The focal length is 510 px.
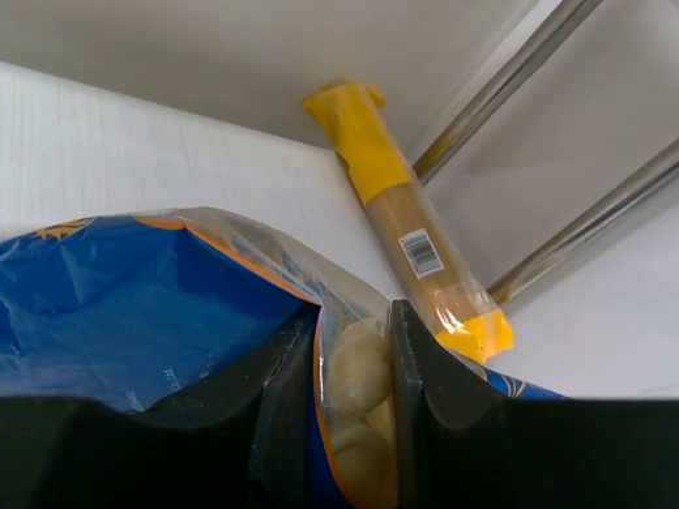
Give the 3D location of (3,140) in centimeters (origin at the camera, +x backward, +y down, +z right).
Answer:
(-29.8, -6.4, -18.8)

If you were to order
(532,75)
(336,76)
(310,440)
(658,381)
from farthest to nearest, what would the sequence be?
1. (336,76)
2. (532,75)
3. (658,381)
4. (310,440)

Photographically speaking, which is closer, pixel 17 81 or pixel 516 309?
pixel 17 81

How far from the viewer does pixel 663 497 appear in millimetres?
29

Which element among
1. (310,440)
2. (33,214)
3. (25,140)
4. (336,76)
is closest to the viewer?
(310,440)

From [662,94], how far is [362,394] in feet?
1.268

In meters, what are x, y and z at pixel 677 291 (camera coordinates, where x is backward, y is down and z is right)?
(-0.366, 0.028, 0.254)

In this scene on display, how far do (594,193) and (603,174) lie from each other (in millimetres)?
18

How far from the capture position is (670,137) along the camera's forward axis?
36.6 centimetres

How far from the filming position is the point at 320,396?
119mm

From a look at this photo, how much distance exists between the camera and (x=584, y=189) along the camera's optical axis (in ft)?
1.390

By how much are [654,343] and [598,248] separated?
87 mm

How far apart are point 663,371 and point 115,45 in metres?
0.482

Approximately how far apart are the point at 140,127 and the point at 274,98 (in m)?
0.154

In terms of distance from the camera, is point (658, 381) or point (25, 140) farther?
point (658, 381)

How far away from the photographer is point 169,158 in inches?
14.26

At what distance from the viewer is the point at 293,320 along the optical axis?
12.7cm

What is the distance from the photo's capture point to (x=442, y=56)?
50.9 centimetres

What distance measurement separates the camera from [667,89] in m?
0.370

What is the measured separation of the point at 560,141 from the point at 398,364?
406 millimetres

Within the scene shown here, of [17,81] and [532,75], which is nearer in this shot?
[17,81]

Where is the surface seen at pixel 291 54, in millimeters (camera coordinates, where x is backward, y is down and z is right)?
(-451, -176, -42)

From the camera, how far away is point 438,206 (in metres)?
0.544
